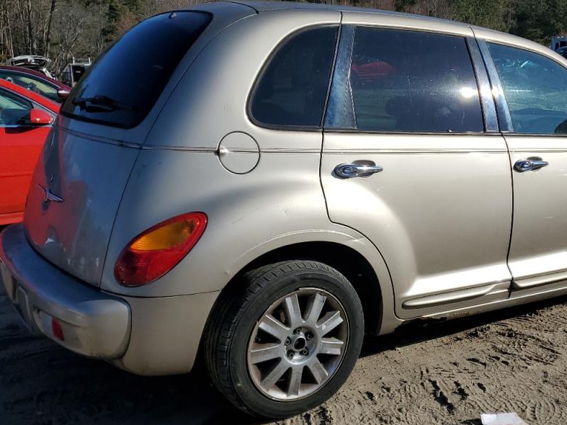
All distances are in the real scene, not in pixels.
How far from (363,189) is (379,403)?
105 centimetres

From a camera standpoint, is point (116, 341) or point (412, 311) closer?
point (116, 341)

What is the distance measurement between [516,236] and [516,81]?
89 cm

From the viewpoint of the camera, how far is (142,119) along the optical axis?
3.32 m

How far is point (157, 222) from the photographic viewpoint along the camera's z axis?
3.08 metres

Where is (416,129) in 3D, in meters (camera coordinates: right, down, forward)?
(0.67, -0.42, 3.75)

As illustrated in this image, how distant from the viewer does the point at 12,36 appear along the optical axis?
62.0 m

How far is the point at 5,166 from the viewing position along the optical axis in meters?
6.66

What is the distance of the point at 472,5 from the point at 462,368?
185ft

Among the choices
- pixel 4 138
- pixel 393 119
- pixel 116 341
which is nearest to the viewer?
pixel 116 341

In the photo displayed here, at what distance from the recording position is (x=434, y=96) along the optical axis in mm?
3863

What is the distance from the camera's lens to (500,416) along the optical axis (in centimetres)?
341

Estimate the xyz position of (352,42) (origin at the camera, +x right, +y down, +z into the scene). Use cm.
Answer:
(34, -83, 366)

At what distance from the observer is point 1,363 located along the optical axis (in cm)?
419

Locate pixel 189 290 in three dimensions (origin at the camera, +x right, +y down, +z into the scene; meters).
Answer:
(-0.38, 0.32, 3.11)

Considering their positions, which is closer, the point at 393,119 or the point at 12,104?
the point at 393,119

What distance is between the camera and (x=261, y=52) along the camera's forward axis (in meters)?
3.41

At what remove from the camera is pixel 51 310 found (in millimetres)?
3255

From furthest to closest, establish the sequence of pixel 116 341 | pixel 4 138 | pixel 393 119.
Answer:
pixel 4 138, pixel 393 119, pixel 116 341

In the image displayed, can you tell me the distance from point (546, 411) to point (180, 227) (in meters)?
1.92

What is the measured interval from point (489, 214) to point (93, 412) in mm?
2225

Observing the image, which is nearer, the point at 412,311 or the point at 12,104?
the point at 412,311

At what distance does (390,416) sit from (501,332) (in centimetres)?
128
